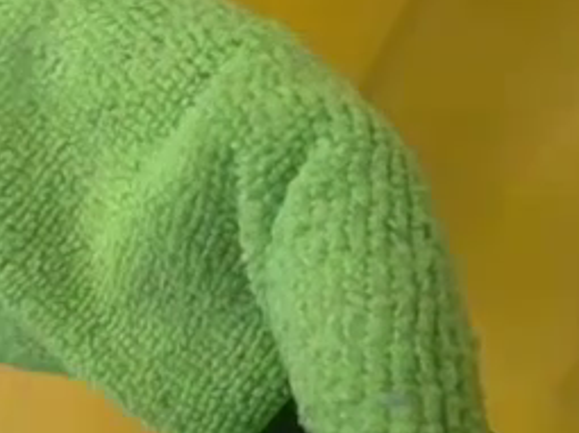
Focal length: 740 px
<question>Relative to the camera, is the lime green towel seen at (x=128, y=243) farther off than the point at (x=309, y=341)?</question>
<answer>yes</answer>
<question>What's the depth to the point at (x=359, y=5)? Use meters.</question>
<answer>around 0.213 m</answer>
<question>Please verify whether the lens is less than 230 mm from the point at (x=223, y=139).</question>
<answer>yes</answer>
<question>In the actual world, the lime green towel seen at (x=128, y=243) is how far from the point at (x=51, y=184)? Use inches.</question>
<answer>around 0.7 in</answer>
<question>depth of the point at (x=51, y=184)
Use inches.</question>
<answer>around 4.7 in</answer>
